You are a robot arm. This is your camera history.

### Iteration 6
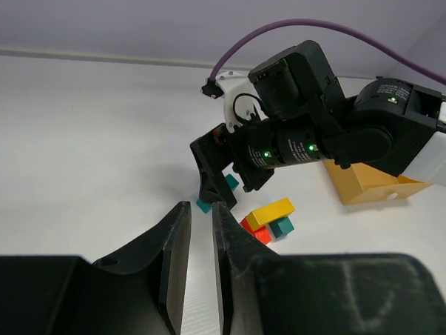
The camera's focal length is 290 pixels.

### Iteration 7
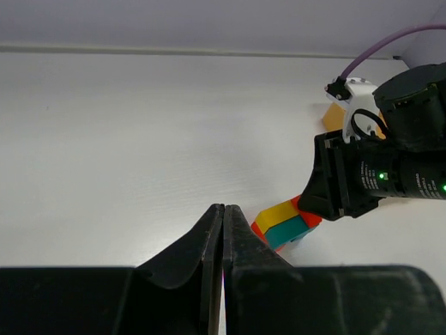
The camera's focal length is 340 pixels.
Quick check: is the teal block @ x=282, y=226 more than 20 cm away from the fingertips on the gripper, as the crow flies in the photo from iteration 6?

Yes.

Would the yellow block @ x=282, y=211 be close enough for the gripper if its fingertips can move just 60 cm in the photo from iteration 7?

Yes.

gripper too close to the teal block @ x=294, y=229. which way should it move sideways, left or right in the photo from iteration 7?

Left.

